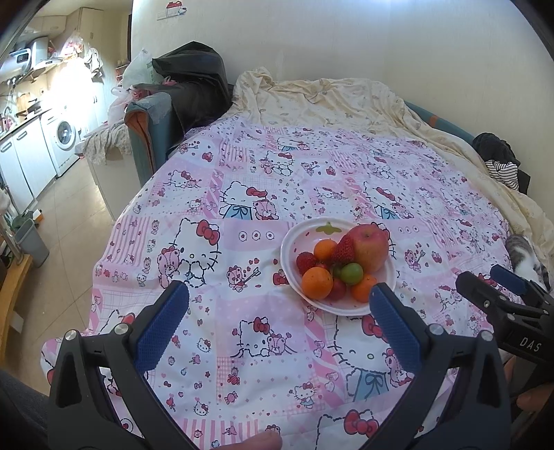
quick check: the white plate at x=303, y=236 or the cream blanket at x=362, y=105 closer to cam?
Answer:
white plate
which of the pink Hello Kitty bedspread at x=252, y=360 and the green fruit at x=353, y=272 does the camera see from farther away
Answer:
green fruit
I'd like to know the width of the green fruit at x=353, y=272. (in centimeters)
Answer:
3.3
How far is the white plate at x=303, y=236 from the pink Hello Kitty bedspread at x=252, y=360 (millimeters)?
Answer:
224
